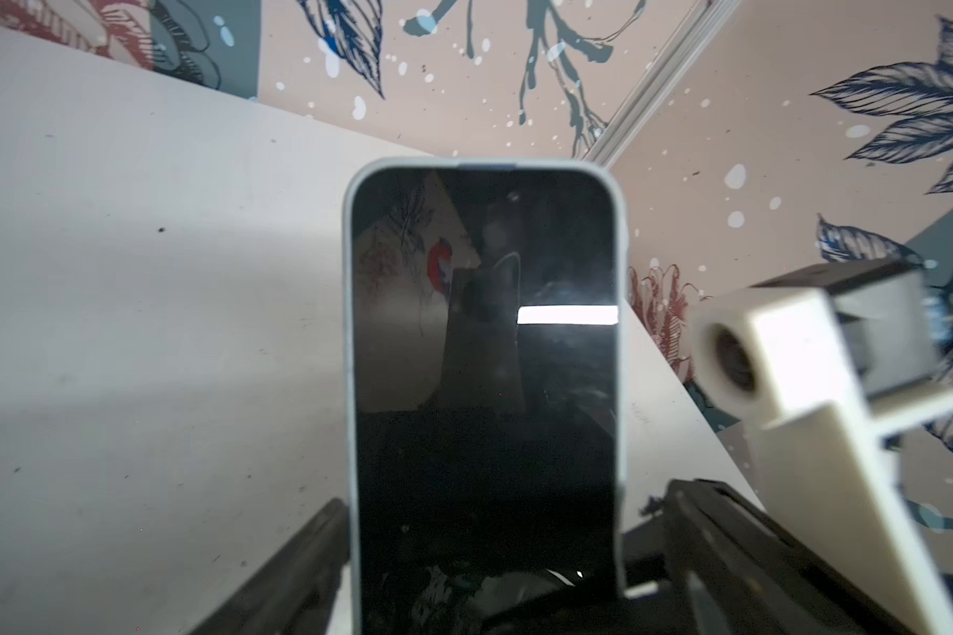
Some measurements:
Distance from the end of the fingers to the phone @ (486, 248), please. Use cm.

6.6

